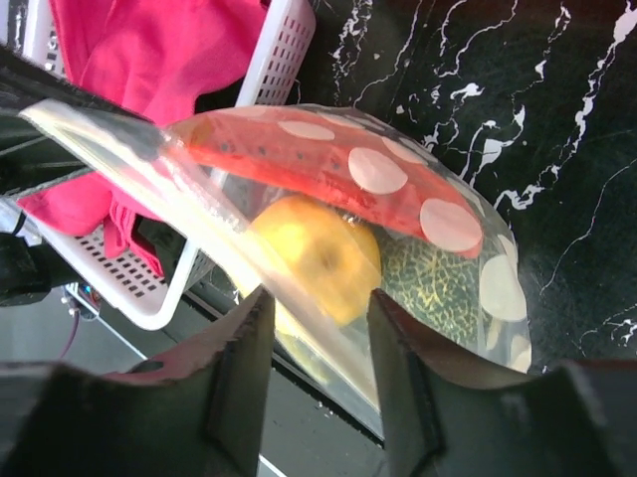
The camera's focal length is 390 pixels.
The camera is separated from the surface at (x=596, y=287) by 27.7 centimetres.
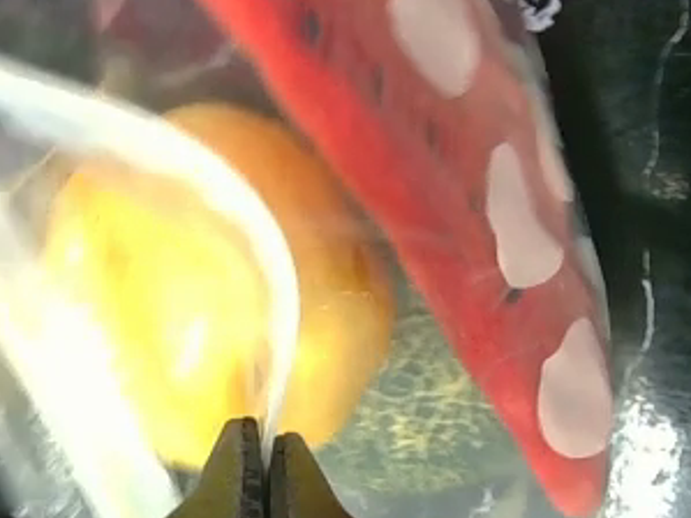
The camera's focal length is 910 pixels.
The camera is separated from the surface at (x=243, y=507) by 10.3 centimetres.
